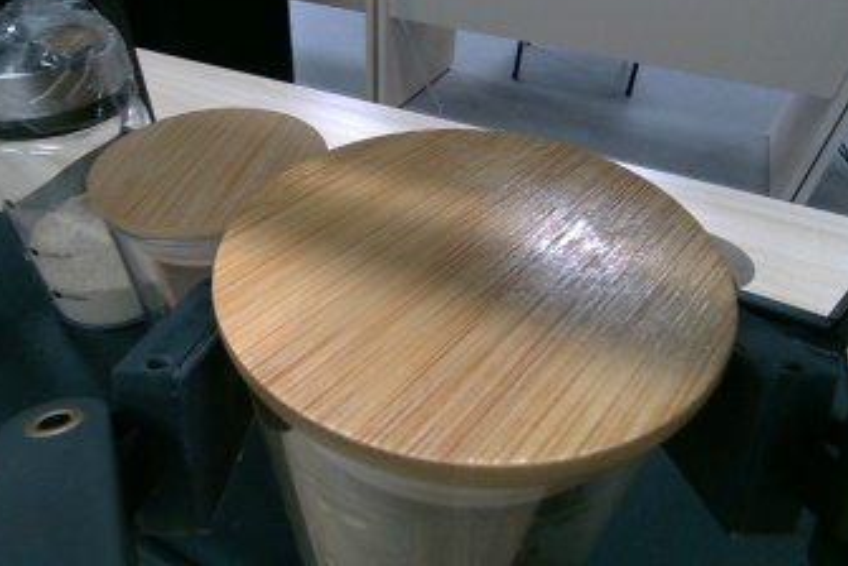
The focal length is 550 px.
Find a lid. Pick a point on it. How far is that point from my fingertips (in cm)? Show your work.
Where the fingertips would meet: pixel (438, 295), depth ≈ 11.2 cm
Lid: pixel (473, 296), depth ≈ 5.8 cm
Ahead = object depth - fingertip depth = 5.8 - 11.2 = -5.4 cm
Right of the fingertips ≈ -0.1 cm
Down from the fingertips ≈ -0.3 cm
Distance = sqrt(ahead^2 + right^2 + down^2) = sqrt((-5.4)^2 + (-0.1)^2 + (-0.3)^2) = 5.4 cm
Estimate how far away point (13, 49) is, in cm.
16.5
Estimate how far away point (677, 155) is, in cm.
169.5
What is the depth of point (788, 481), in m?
0.07
